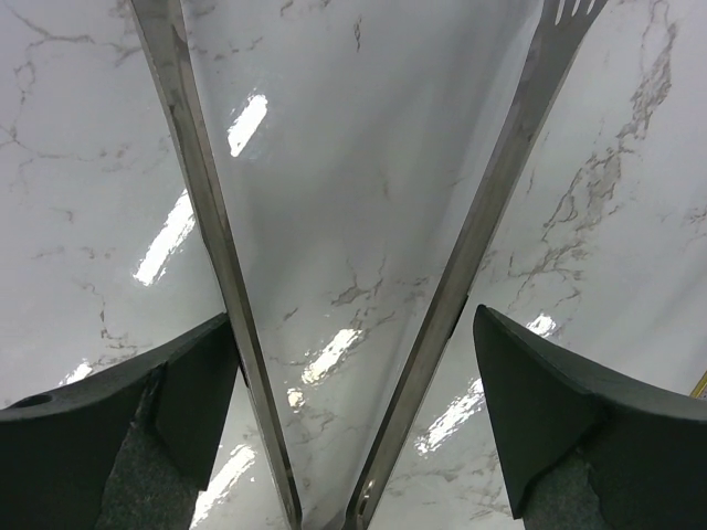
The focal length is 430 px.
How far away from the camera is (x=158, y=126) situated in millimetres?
130

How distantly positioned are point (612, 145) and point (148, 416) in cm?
15.8

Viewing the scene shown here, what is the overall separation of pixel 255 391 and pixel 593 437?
12.1 centimetres

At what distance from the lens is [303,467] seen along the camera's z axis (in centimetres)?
17.7

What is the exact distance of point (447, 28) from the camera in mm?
128

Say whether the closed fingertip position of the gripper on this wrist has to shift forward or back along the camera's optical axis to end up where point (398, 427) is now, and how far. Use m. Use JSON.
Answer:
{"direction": "forward", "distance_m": 0.026}

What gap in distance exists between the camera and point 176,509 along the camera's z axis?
99 mm

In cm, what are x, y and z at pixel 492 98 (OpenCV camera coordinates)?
(4.2, -5.3, 13.6)

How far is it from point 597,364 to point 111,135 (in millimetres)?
146

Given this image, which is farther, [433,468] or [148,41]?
[433,468]

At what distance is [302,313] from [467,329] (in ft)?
0.204

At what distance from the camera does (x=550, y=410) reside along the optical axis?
0.298 feet

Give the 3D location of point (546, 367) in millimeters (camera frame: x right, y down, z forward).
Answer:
(41, 22, 94)

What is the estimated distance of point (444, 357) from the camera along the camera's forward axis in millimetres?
166

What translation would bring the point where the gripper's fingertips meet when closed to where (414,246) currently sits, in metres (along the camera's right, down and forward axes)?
(0.021, -0.025, 0.001)

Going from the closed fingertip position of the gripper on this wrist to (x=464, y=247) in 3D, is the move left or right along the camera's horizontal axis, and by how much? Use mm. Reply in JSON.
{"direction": "right", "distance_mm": 38}

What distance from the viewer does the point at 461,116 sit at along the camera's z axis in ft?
0.450

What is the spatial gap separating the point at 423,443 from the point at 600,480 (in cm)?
11.3

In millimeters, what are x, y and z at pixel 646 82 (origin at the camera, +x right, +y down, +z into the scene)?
(93, -60, 139)

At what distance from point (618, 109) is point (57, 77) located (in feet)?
0.567

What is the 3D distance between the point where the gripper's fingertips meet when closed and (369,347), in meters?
0.018

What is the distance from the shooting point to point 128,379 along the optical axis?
0.087 m

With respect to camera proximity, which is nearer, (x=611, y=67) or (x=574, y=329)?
(x=611, y=67)

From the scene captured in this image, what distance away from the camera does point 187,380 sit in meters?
0.104
